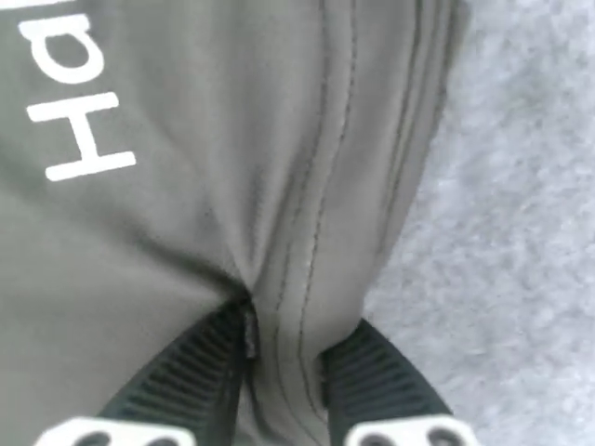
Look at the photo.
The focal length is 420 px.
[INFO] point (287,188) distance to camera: 10.9cm
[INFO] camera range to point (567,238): 14.0cm
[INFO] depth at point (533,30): 11.2cm
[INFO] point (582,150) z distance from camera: 12.9cm
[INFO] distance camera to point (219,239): 11.2cm
